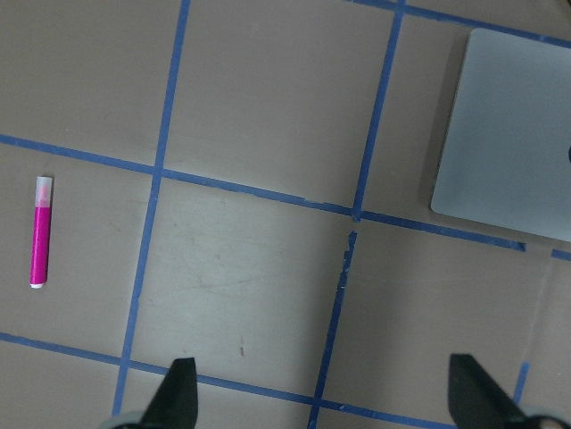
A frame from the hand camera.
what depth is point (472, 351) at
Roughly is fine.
~50 centimetres
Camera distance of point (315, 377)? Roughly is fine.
~51 centimetres
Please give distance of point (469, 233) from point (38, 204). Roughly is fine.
~51 centimetres
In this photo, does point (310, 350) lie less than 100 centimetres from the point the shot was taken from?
Yes
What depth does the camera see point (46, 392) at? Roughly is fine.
~52 centimetres
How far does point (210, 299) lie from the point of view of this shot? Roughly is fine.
~50 centimetres
